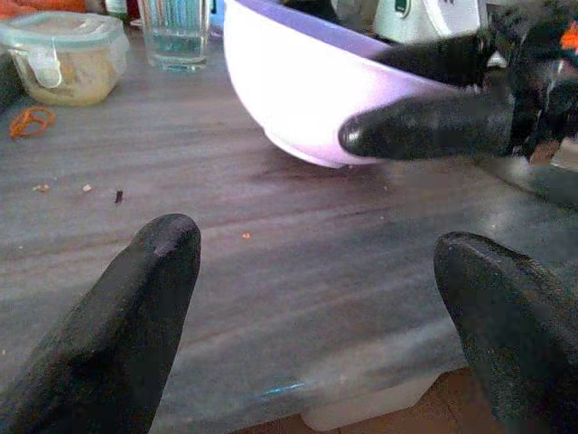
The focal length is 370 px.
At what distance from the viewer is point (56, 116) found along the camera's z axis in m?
0.237

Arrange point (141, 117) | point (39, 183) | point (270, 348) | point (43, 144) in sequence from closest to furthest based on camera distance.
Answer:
point (270, 348) < point (39, 183) < point (43, 144) < point (141, 117)

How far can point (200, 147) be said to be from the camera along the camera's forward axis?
225 millimetres

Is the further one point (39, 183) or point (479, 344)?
point (39, 183)

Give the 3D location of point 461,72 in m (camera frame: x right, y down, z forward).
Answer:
(0.086, -0.072, 0.182)

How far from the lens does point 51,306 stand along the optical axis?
0.398ft

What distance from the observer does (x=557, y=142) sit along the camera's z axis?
13.3 centimetres

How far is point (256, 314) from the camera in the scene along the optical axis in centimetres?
12.8

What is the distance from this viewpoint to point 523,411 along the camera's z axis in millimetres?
66

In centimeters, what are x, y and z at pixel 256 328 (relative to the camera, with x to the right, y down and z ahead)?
(-1.2, 3.9, 12.4)

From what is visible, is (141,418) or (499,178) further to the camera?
(499,178)

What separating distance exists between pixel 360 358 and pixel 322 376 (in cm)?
1.5

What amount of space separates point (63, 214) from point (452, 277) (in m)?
0.158

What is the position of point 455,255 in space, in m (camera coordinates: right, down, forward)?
(0.041, 0.010, 0.091)

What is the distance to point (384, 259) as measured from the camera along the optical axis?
159 millimetres

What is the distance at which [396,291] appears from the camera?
0.145m

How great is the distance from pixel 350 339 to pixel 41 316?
103 millimetres

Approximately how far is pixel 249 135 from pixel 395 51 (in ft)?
0.343

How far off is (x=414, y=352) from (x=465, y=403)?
0.051 m

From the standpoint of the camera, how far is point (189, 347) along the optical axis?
11.5 centimetres

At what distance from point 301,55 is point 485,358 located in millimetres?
118

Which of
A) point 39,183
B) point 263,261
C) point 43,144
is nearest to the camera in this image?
point 263,261
